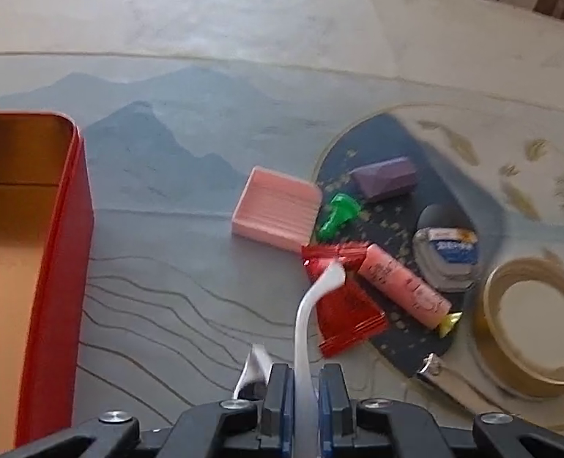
What is the distance between the camera and the spot at (289, 77)?

15.0 in

Give me the depth of the spot at (300, 159).

13.1 in

Between the point at (524, 377) and the green clip at (338, 214), what's closest to the camera?

the point at (524, 377)

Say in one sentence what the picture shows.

The picture shows a gripper above a patterned tabletop scattered with small colourful items, with an open red box to one side.

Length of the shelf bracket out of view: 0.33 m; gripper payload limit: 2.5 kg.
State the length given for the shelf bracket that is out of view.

0.33 m

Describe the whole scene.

A gripper reaches over a table covered with a patterned cloth showing blue mountains and wavy lines. Several small items lie in front of it, including a pink ridged block, a green push pin, a red wrapped packet, a pink tube-shaped item and a purple block. A red-sided open box stands on the left and a roll of tape is on the right.

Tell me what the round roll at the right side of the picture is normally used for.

It looks like a roll of tape, which is normally used for sticking or sealing things.

